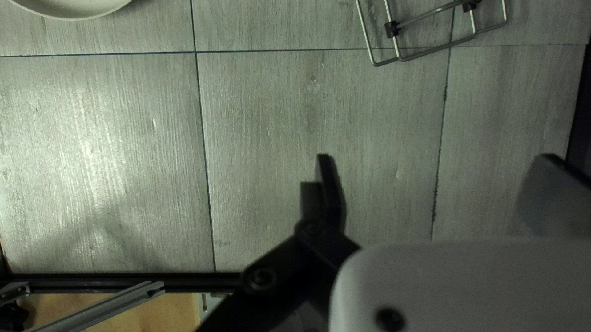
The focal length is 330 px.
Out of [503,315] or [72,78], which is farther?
[72,78]

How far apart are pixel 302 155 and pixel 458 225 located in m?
0.24

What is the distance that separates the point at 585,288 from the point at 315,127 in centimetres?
36.8

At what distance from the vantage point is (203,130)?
43.4cm

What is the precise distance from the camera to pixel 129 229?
475 mm

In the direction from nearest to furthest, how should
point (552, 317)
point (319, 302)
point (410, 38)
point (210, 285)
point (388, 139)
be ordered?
1. point (552, 317)
2. point (319, 302)
3. point (410, 38)
4. point (388, 139)
5. point (210, 285)

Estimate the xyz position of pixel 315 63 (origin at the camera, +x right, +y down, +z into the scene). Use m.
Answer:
(0.028, -0.125, 0.407)

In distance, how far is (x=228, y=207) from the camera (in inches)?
18.18

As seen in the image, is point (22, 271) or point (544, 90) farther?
point (22, 271)

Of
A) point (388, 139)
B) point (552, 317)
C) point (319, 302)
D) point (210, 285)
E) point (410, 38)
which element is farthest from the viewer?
point (210, 285)

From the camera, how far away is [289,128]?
0.43 meters

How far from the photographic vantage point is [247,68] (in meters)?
0.41

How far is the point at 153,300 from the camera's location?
51.2 cm

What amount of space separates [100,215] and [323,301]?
459mm

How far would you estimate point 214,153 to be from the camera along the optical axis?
0.44m

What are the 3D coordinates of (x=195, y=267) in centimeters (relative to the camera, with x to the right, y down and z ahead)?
(-14.3, 15.3, 48.8)

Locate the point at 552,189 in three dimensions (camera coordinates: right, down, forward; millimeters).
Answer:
(104, 10, 132)

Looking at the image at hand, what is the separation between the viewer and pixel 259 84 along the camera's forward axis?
1.366ft

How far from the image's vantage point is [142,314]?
1.718 ft

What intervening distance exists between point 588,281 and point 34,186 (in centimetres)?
57.5

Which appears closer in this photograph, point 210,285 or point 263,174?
point 263,174

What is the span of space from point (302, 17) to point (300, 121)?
0.12 m

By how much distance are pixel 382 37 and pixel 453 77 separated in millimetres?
102
